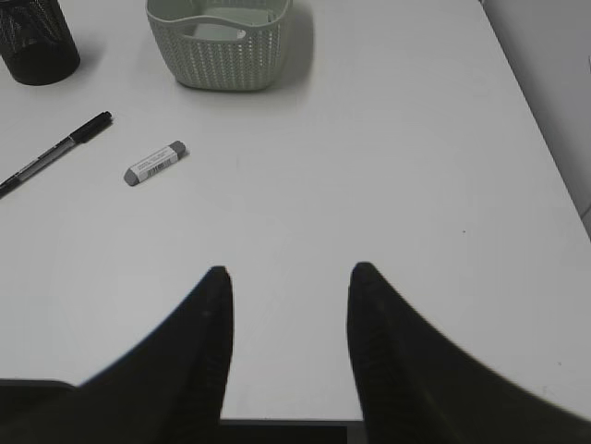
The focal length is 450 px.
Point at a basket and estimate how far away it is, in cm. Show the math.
Pixel: (226, 45)
Edge pixels: (158, 45), (286, 45)
Apparent span = 286 - 158 = 128 px
True span: about 13.4 cm
Depth = focal length * true span / apparent span = 450 * 13.4 / 128 = 47.1 cm
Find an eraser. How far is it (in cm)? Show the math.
Pixel: (167, 156)
Edge pixels: (125, 180), (185, 146)
Apparent span = sqrt((185 - 125)^2 + (180 - 146)^2) = 69 px
True span: about 6.5 cm
Depth = focal length * true span / apparent span = 450 * 6.5 / 69 = 42.4 cm
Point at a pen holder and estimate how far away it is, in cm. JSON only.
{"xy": [38, 48], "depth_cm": 48.9}
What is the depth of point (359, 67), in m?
0.55
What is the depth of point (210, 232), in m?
0.40
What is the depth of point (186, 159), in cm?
44.8
